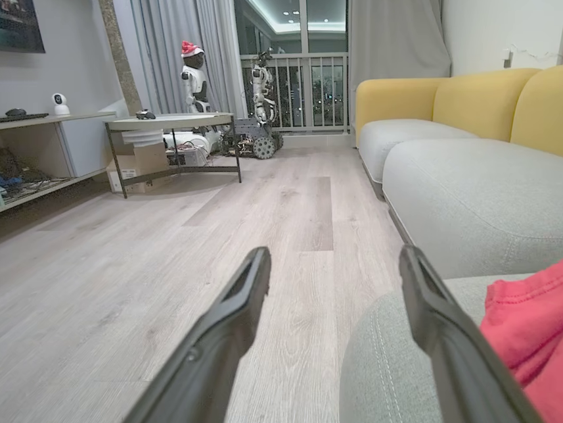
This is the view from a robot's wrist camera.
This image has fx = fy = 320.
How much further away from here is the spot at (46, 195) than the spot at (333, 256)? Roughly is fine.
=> 1.3 metres
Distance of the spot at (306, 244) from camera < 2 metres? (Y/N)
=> Y
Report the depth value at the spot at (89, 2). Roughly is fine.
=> 2.6 metres
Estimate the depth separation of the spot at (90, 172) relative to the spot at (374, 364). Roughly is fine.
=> 1.9 metres
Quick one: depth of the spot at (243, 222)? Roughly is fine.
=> 1.7 metres
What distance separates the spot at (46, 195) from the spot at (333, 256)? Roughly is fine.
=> 2.2 metres
